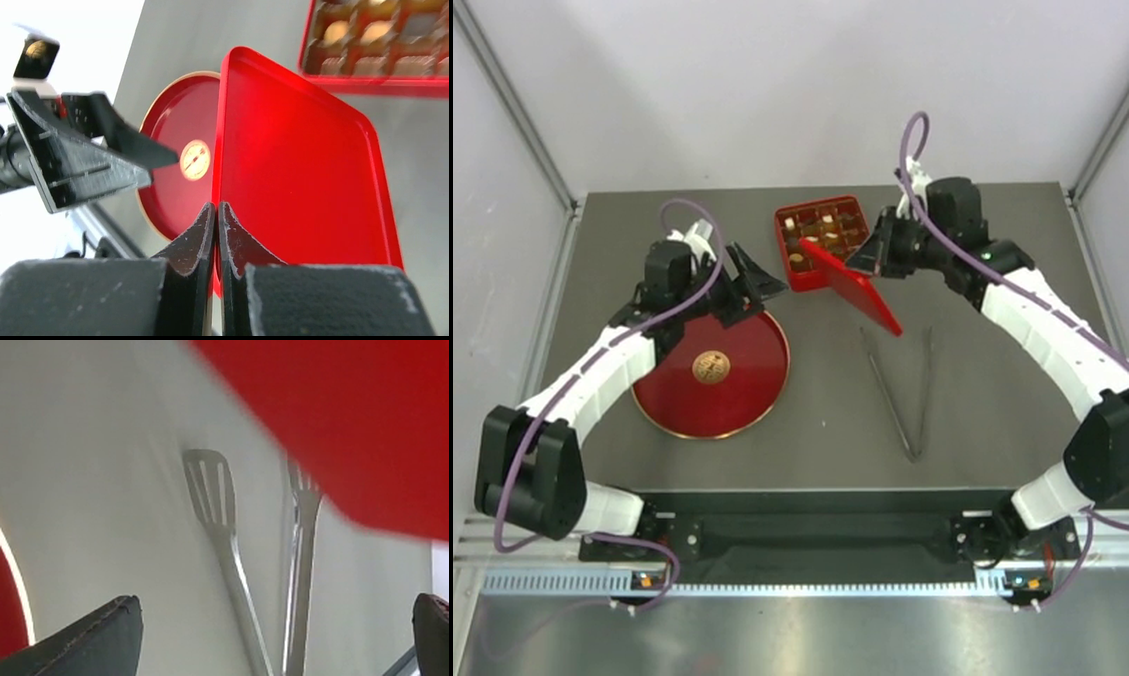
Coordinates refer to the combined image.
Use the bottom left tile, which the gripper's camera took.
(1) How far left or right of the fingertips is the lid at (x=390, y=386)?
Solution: right 4.4 cm
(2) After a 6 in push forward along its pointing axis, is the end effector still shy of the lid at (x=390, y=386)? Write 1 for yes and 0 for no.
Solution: 0
